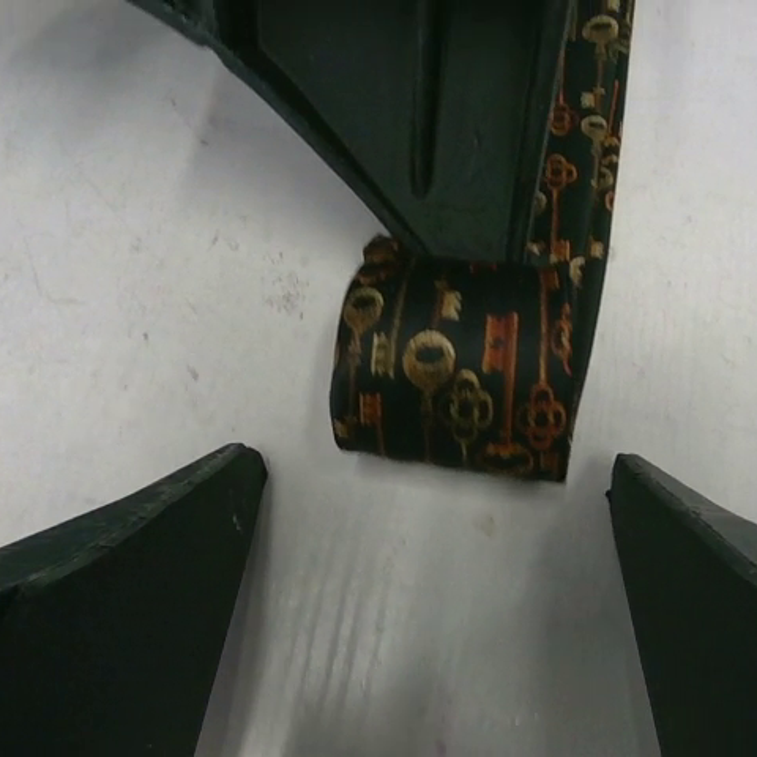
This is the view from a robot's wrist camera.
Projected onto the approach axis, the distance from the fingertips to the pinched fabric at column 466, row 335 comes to 12 mm.
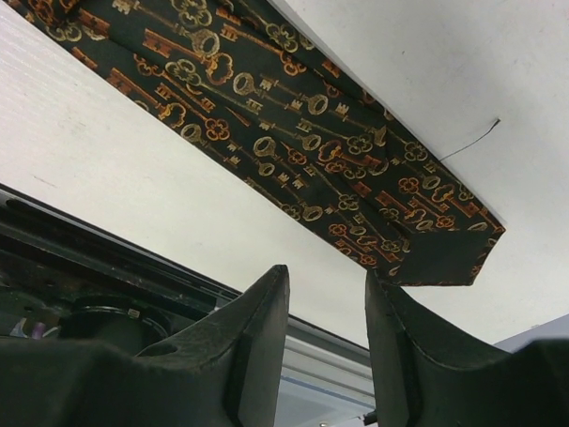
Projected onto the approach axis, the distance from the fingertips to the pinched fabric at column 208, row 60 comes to 53 mm.
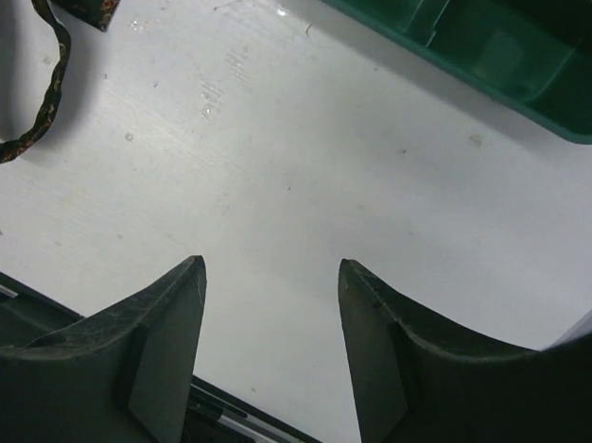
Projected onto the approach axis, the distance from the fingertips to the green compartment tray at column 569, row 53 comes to 180 mm.
